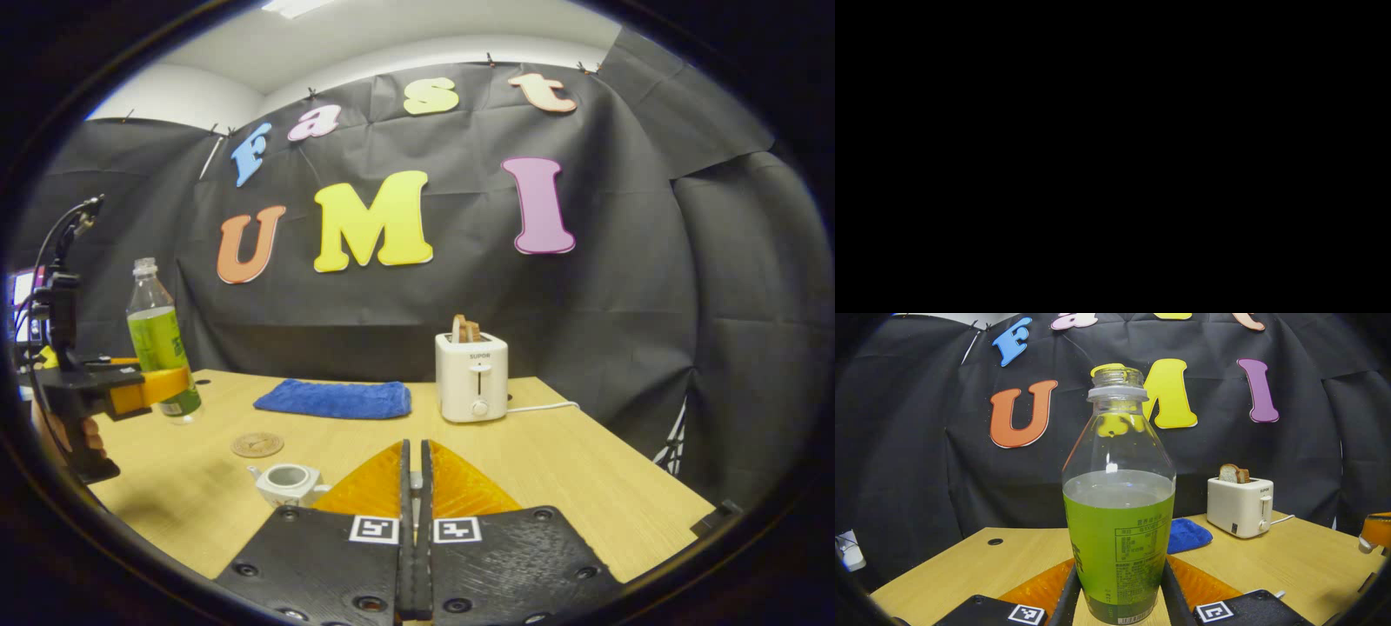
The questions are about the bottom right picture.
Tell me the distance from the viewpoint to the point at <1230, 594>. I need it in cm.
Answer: 7.0 cm.
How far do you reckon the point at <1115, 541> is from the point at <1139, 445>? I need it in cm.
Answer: 5.2 cm.
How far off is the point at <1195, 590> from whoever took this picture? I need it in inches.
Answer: 3.2 in.
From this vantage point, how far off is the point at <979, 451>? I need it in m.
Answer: 0.637 m.
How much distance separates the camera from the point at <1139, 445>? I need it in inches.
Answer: 3.6 in.
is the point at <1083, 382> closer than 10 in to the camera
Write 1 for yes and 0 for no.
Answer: 0
